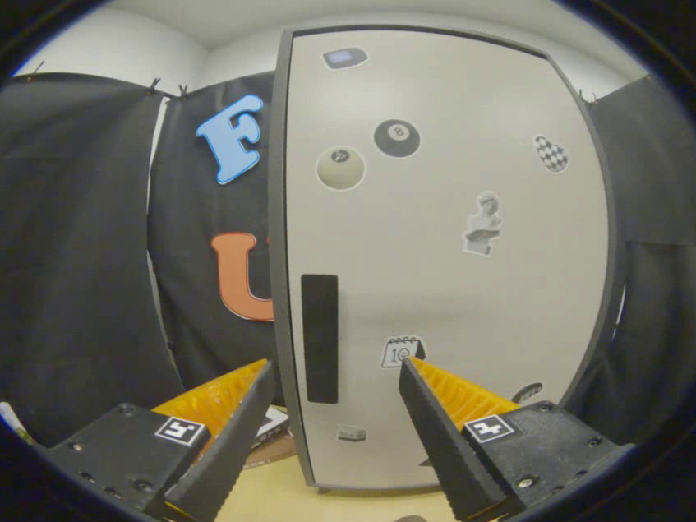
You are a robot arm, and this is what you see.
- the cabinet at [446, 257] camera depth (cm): 23.1
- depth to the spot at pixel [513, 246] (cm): 22.2
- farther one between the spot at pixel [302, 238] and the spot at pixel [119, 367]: spot at pixel [119, 367]
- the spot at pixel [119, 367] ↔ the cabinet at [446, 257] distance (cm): 95.7
